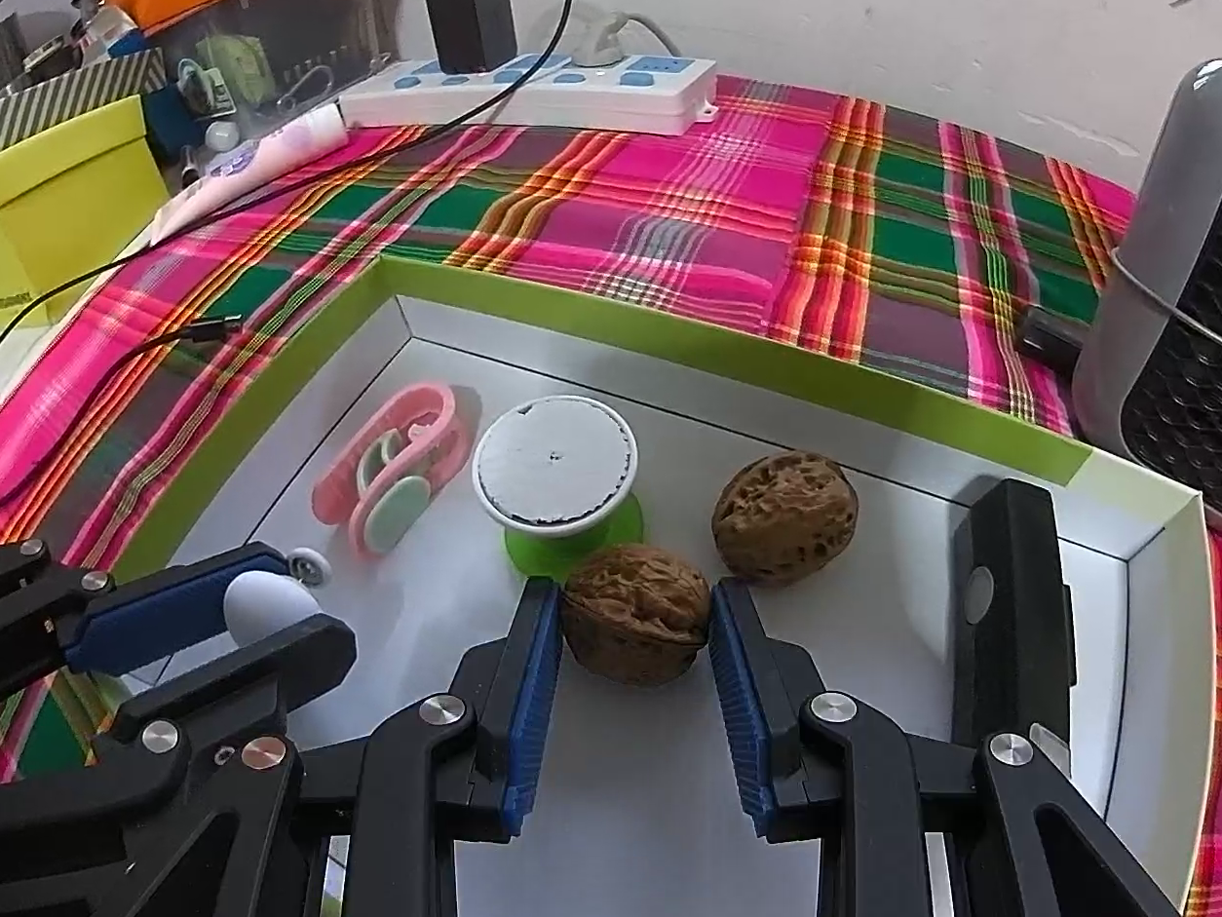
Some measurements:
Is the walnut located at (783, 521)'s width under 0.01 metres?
No
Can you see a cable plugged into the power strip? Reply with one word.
Yes
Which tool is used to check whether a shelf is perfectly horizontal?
A spirit level.
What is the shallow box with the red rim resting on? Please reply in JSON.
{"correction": "the box's rim is green, not red", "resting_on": "a colourful plaid cloth"}
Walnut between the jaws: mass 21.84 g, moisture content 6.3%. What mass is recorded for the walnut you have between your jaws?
The walnut's recorded mass is 21.84 g.
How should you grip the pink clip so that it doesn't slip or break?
Gently, across its sides.
